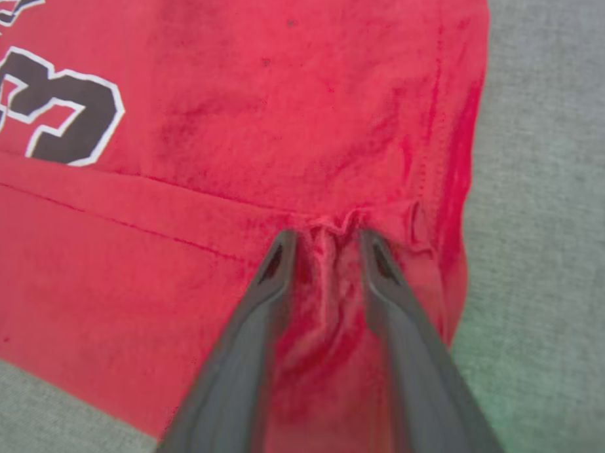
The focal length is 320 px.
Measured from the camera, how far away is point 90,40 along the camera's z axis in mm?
143

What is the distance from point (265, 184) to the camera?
0.11m

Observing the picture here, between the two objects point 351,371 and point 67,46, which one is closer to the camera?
point 351,371

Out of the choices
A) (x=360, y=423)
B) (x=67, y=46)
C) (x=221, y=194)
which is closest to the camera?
(x=360, y=423)

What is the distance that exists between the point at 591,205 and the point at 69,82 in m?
0.20

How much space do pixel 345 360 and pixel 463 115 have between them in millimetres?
87

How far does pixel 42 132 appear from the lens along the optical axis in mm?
133

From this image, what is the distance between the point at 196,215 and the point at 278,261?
3.7 cm

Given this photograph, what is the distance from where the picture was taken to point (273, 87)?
119 mm

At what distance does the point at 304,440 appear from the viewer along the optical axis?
0.09 meters

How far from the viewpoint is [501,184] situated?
10.1cm

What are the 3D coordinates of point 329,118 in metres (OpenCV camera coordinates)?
(0.009, -0.038, 0.111)

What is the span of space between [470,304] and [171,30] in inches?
5.76

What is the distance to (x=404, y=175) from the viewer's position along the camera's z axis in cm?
10.3

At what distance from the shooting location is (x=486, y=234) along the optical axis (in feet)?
0.32

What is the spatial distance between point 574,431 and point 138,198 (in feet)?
0.51

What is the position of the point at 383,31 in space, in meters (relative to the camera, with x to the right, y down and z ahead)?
(0.030, -0.072, 0.115)

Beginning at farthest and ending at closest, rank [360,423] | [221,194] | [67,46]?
[67,46], [221,194], [360,423]

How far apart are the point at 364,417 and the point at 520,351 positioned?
1.96 inches

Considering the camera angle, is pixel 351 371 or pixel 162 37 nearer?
pixel 351 371

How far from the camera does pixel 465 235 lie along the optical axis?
0.325ft

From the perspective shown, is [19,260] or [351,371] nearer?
[351,371]

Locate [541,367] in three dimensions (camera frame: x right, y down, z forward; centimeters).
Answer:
(7.0, 4.1, 8.9)
